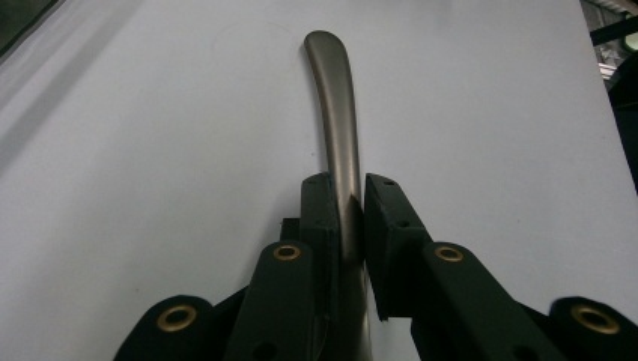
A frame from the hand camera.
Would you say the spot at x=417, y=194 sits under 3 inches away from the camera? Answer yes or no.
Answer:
No
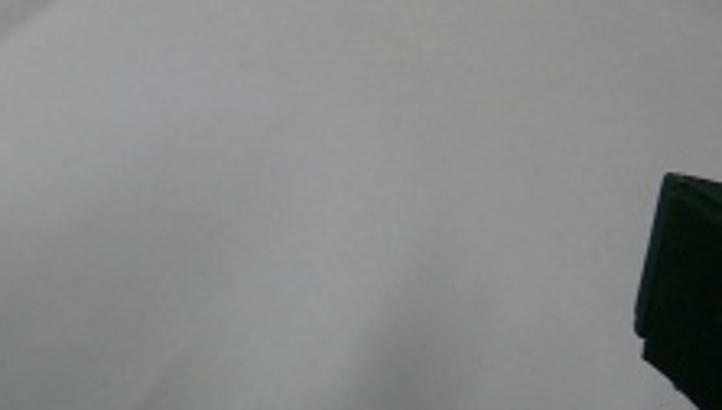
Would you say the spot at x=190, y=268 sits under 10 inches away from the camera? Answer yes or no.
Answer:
Yes
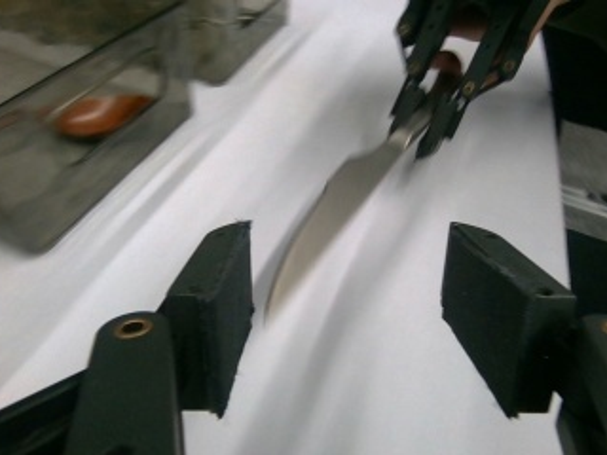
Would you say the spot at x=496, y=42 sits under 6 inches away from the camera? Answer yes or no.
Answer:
No
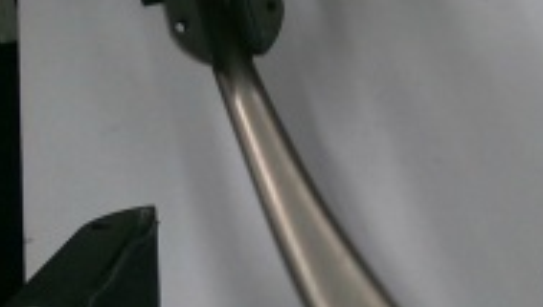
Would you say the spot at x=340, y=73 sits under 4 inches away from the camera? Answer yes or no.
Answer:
No
